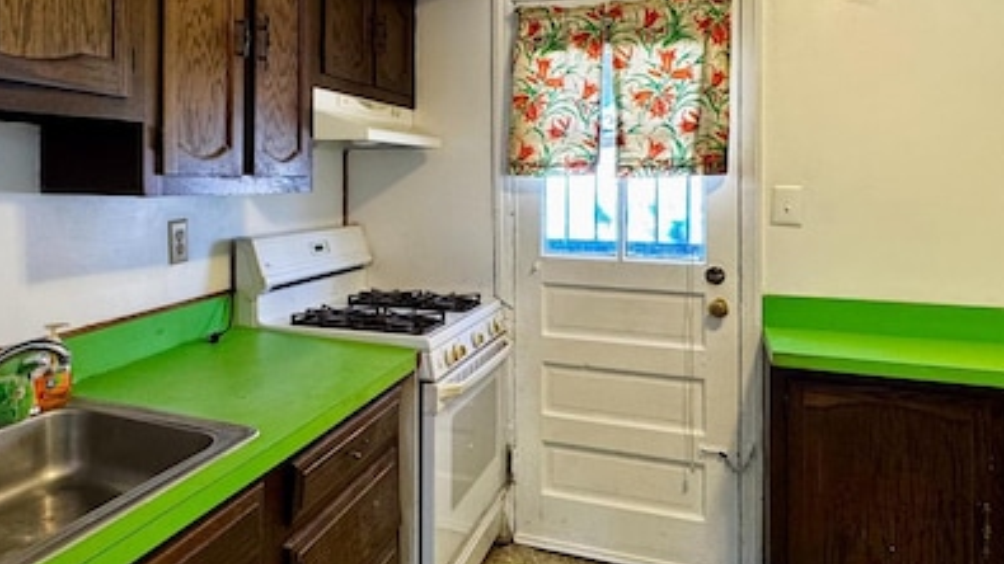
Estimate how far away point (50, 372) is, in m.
1.531
